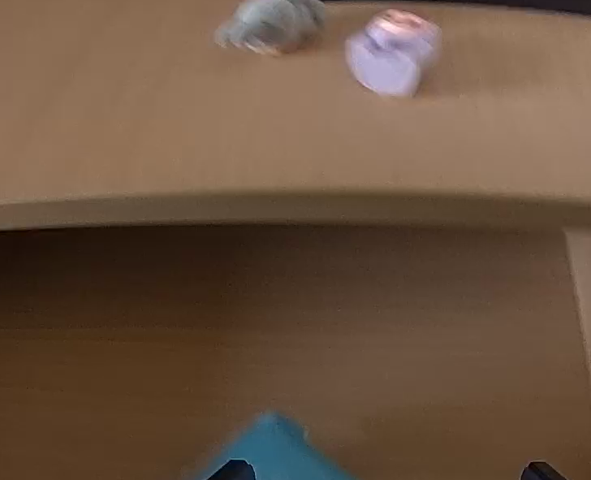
The spot at 578,284: less than 8 in from camera? Write 1 for yes and 0 for no.

0

From where this photo was taken, how far away is the spot at 144,135 in inches? Digits only.

9.5

Say the depth of the spot at 283,443. Answer in inches. Digits only.

9.4

If I drew a straight line from the spot at 578,284 to the spot at 122,259, how long would it be in inches? Digits only.

10.4

How far back from the lens is the spot at 122,259 in inches? Digits only.

14.1

